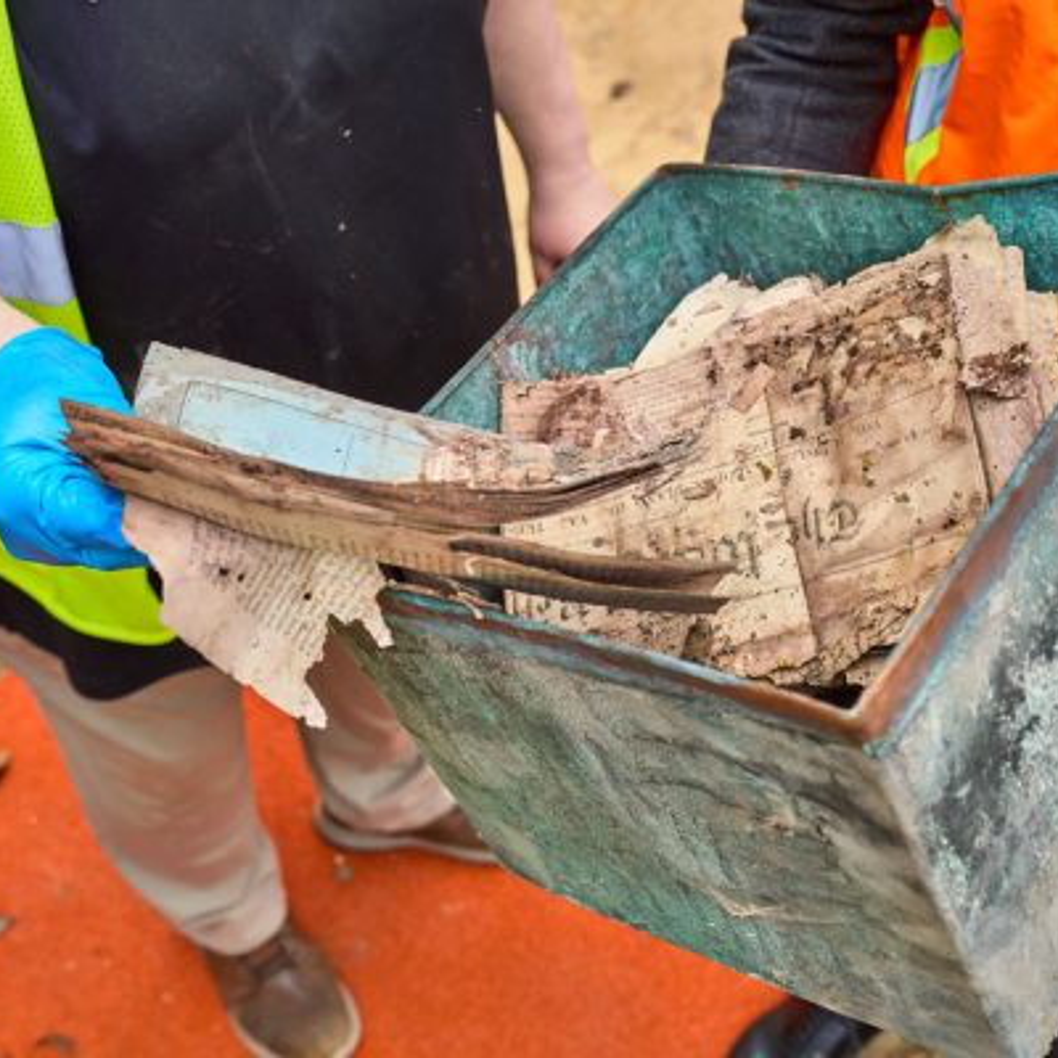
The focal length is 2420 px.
I'm wondering how far the blue latex glove at [40, 456] is from the brown leather shoe at [421, 839].
A. 10ft
B. 5ft
C. 3ft
Answer: C. 3ft
Can you tell how far the khaki trouser at [207, 784] is from the camera?
A. 5ft
B. 23ft
C. 50ft
D. 11ft
Answer: A. 5ft
What depth does the camera see the brown leather shoe at [421, 839] at?
A. 10ft
B. 16ft
C. 4ft
D. 6ft
Answer: D. 6ft
